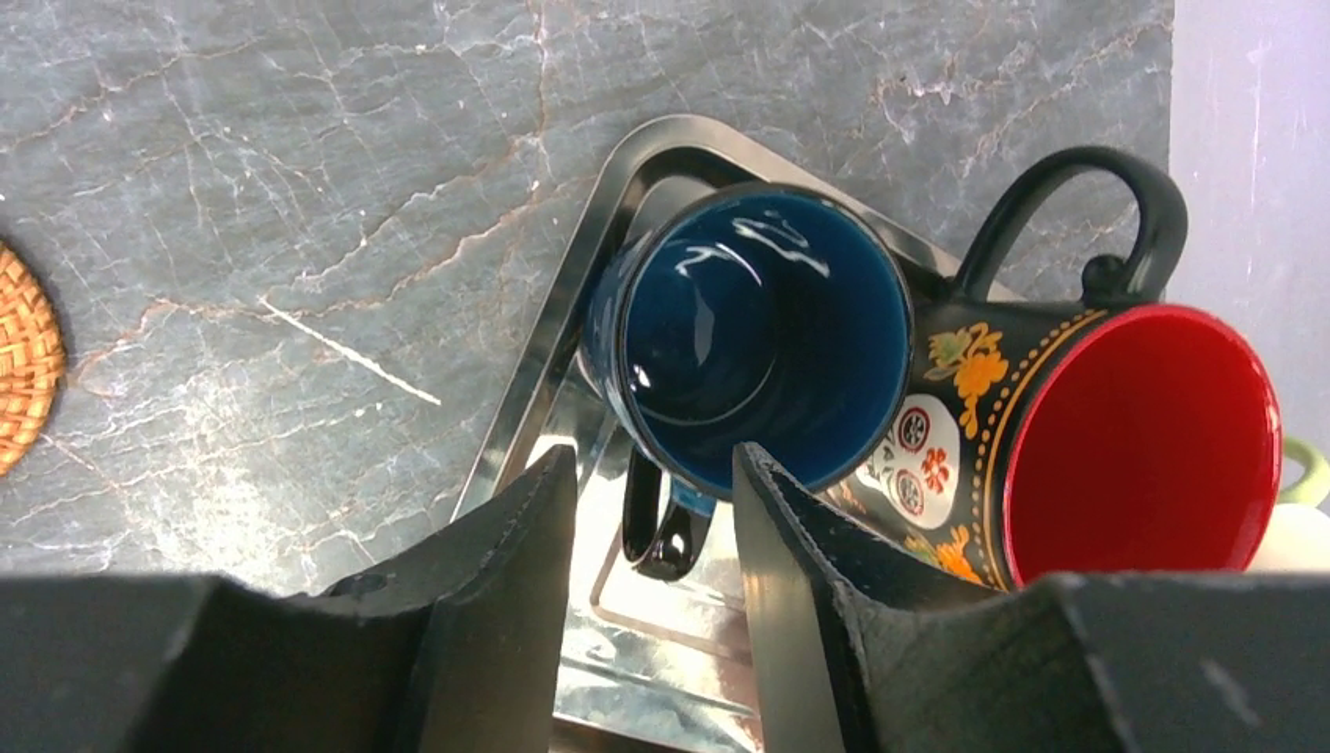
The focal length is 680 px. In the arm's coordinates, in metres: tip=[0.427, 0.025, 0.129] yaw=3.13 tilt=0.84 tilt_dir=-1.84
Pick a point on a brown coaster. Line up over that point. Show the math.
Brown coaster: at (35, 317)
Where the gripper would land: (626, 434)
Offset right in the picture ≈ -0.169 m
Offset up in the picture ≈ 0.032 m
Picture right, in the arm's axes = (cos(yaw), sin(yaw)) = (cos(3.13), sin(3.13)) = (-1.000, 0.012)
Picture up, in the arm's axes = (-sin(yaw), cos(yaw)) = (-0.012, -1.000)
Move = offset right * picture right + offset up * picture up = -0.169 * (-1.000, 0.012) + 0.032 * (-0.012, -1.000) = (0.169, -0.034) m
New position = tip + move = (0.427, 0.025) + (0.169, -0.034) = (0.596, -0.009) m
Distance to move = sqrt(0.169^2 + (-0.034)^2) = 0.172 m
Lined up before the move (within 0.02 m)? 0.172 >= 0.02, so no
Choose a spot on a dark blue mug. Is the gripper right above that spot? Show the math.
Dark blue mug: at (750, 317)
Where the gripper would land: (626, 434)
Offset right in the picture ≈ 0.067 m
Offset up in the picture ≈ 0.031 m
Picture right, in the arm's axes = (cos(yaw), sin(yaw)) = (cos(3.13), sin(3.13)) = (-1.000, 0.012)
Picture up, in the arm's axes = (-sin(yaw), cos(yaw)) = (-0.012, -1.000)
Move = offset right * picture right + offset up * picture up = 0.067 * (-1.000, 0.012) + 0.031 * (-0.012, -1.000) = (-0.067, -0.030) m
New position = tip + move = (0.427, 0.025) + (-0.067, -0.030) = (0.360, -0.005) m
Distance to move = sqrt((-0.067)^2 + (-0.030)^2) = 0.073 m
Lined up (within 0.02 m)? 0.073 >= 0.02, so no
